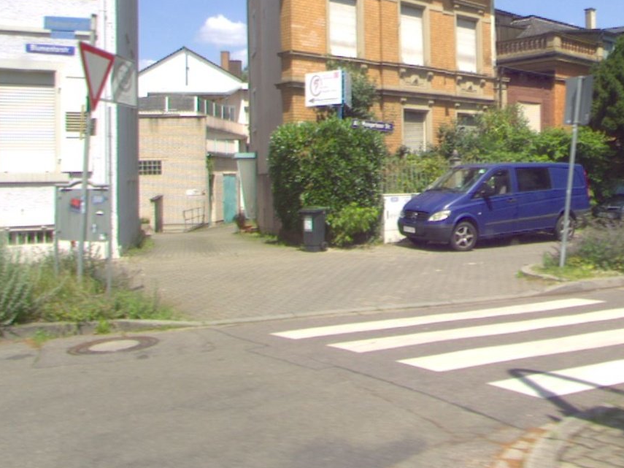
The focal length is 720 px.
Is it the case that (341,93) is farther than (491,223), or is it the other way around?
(341,93)

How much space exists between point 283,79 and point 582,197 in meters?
8.73

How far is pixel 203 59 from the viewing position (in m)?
71.5

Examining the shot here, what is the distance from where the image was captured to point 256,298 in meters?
10.1

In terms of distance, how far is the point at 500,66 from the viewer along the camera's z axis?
91.3ft

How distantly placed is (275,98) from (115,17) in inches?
327

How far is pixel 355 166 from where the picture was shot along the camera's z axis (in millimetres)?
16349

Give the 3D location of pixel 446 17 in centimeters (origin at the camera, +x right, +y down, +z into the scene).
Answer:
(440, -690, 2303)

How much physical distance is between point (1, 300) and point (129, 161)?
12.4 metres

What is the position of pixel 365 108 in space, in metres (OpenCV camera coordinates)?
(1.40, -3.20, 18.98)

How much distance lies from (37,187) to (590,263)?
1049 centimetres

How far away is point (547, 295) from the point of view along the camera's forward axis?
372 inches

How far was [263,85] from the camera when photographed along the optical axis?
26683 millimetres

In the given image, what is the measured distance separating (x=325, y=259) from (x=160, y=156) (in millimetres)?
27243

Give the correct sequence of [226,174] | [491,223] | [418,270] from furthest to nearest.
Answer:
[226,174] → [491,223] → [418,270]

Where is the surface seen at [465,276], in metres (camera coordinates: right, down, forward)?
(2.49, 0.68, 11.54)

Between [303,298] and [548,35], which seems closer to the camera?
[303,298]

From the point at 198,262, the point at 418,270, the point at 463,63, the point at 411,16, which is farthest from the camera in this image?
the point at 463,63

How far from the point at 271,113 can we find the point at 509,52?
1042 cm

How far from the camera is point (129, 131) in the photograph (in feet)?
66.2

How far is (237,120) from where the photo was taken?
56634 millimetres

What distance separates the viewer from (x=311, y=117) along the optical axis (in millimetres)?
20160

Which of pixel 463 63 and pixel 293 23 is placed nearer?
pixel 293 23
